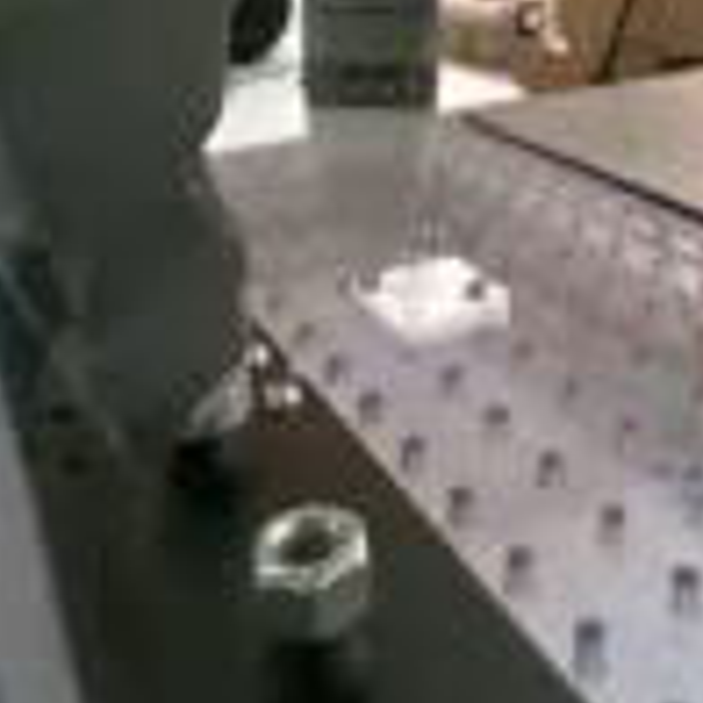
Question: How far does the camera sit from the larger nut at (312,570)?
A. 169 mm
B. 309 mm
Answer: A. 169 mm

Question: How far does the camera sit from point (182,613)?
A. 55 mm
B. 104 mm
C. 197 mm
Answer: C. 197 mm

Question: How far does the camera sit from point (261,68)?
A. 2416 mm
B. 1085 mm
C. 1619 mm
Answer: B. 1085 mm

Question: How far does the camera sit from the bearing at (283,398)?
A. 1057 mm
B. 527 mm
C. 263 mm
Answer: C. 263 mm

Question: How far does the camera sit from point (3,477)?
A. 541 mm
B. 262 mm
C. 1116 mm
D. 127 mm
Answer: B. 262 mm

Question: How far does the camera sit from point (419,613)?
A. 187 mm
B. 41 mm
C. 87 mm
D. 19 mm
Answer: A. 187 mm

